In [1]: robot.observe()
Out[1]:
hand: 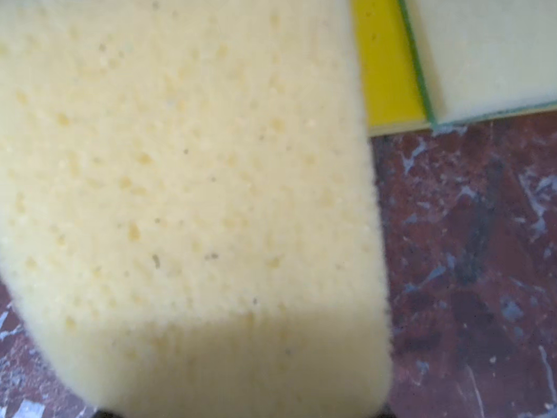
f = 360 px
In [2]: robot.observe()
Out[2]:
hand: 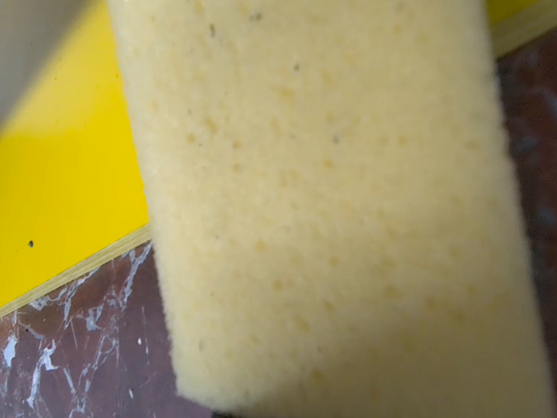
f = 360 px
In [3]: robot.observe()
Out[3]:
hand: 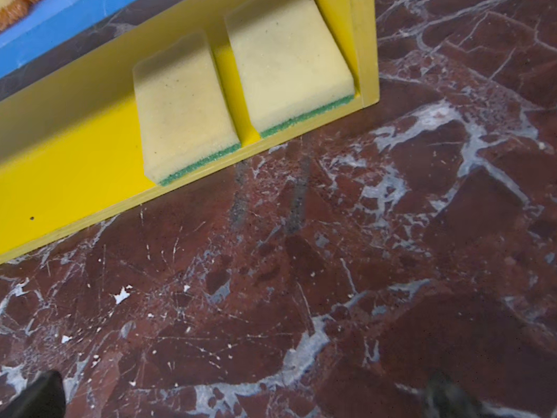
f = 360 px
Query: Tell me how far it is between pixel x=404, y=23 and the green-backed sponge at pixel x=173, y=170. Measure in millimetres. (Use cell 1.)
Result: 149 mm
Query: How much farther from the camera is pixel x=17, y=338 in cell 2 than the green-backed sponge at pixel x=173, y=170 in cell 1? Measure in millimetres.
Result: 138 mm
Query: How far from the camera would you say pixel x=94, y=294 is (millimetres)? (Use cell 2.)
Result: 151 mm
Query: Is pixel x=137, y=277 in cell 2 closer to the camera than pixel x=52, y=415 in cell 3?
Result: no
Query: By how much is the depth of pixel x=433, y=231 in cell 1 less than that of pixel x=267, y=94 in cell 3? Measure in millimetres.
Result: 74 mm
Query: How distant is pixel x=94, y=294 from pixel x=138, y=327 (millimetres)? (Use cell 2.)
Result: 34 mm
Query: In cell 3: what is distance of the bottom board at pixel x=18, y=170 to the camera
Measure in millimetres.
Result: 316 mm
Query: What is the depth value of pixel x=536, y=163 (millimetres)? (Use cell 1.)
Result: 167 mm
